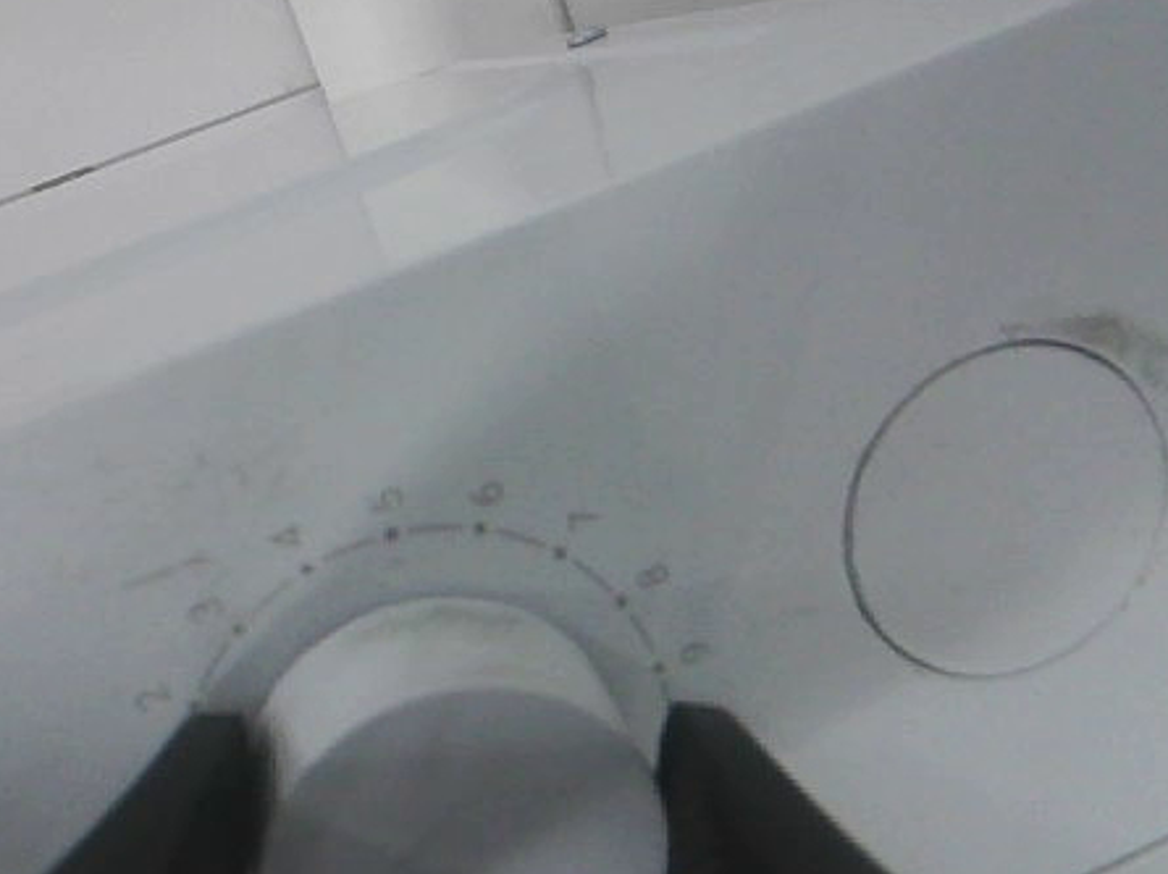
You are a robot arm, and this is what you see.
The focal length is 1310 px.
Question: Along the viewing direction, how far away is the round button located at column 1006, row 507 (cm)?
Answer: The round button located at column 1006, row 507 sits about 13.3cm away.

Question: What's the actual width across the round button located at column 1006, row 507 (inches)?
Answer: I'd estimate 1.4in.

